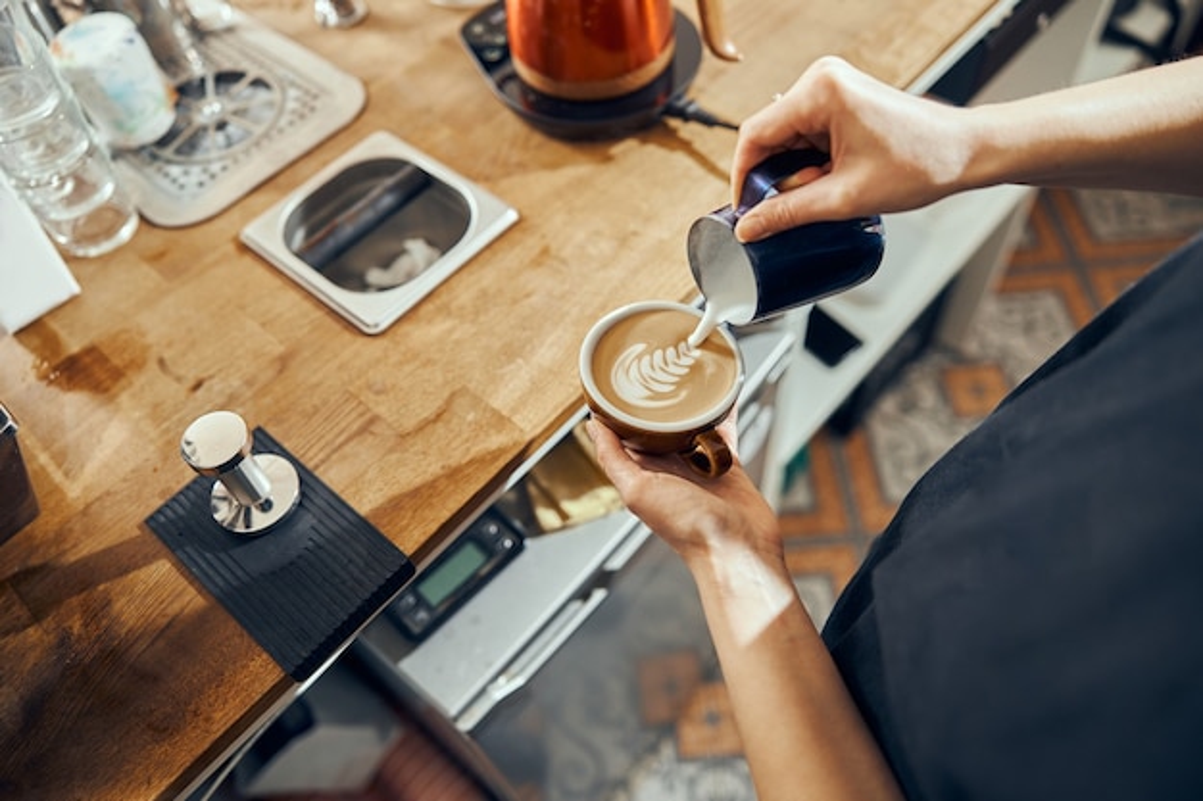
From the lens, the white coffee cup near (116, 79) is about 95.7 centimeters away.
The 3D distance between the point at (842, 223) and the black rubber tamping mat near (289, 567) comes to 37.0 centimeters.
A string stretched from the white coffee cup near (116, 79) to the metal tamper near (239, 473) would measure 32.8 centimeters.
The metal tamper near (239, 473) is at a depth of 80.0 centimeters.
The black rubber tamping mat near (289, 567) lies at roughly 80.6 centimeters from the camera.
